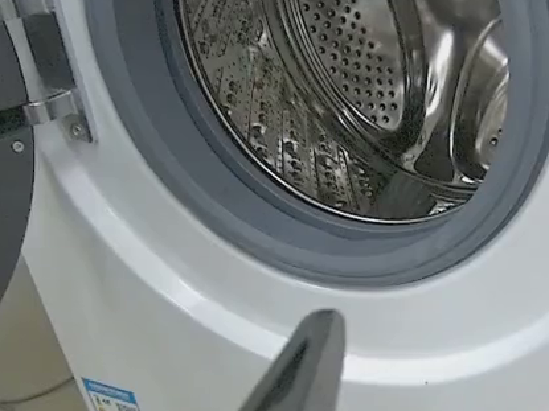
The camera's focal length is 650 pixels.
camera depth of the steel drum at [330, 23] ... 81.7 centimetres
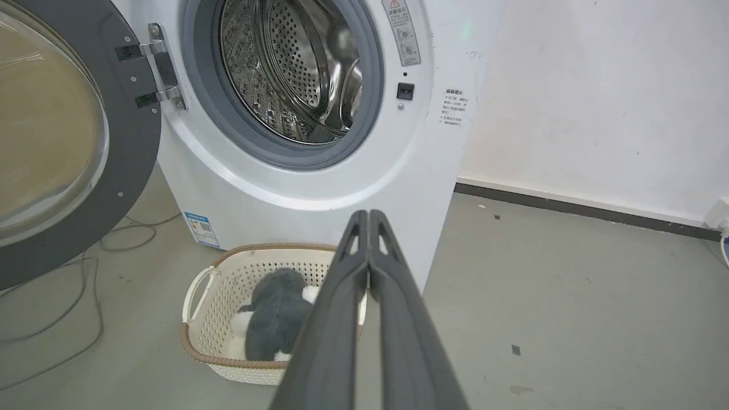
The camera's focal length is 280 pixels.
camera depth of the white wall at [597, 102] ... 75.4 centimetres
